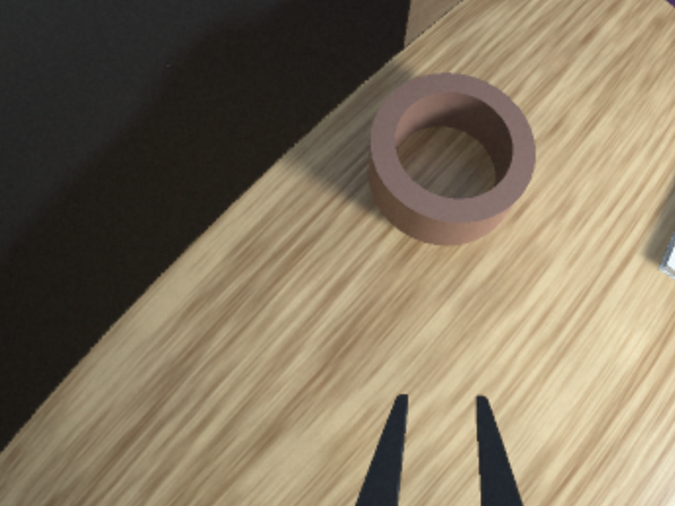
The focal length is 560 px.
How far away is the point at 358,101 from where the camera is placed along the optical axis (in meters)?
0.404

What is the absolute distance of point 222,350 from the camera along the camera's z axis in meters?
0.357

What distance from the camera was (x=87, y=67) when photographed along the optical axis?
40.8cm

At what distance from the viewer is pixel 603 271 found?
1.191 ft

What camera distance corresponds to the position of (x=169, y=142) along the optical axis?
1.905 feet

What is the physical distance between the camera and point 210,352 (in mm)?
357

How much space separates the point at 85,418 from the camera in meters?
0.346

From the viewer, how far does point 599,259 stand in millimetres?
366
